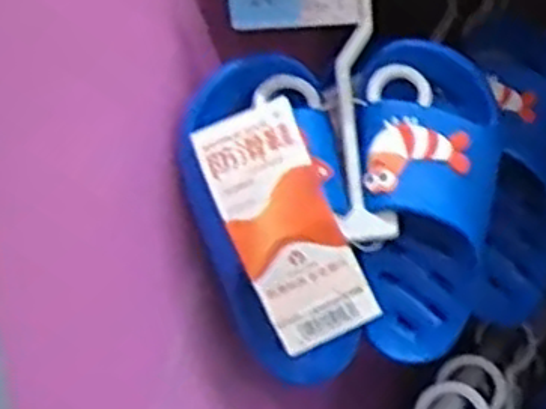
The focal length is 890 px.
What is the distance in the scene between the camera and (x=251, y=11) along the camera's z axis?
19.88 inches

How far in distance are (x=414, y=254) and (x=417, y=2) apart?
17.4cm

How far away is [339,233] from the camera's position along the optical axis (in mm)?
507

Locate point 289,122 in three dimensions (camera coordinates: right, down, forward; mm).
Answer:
(11, -46, 514)

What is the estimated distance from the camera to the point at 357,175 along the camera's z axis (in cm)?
52.3

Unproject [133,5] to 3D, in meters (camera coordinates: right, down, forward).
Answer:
(-0.083, -0.123, 0.581)

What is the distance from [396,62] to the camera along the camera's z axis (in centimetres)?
53.5

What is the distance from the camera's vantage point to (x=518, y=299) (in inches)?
25.69

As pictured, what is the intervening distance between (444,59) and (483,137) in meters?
0.054

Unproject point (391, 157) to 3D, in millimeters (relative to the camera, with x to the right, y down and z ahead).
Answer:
(69, -27, 508)

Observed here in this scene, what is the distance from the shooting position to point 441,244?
57.5cm

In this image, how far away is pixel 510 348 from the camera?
79.1cm

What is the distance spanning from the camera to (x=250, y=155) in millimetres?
512

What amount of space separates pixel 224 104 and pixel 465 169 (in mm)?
147

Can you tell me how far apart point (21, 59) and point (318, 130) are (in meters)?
0.181

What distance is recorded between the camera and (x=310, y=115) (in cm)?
53.0

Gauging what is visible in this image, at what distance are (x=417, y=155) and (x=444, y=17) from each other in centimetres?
16.9

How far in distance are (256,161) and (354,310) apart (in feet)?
0.332
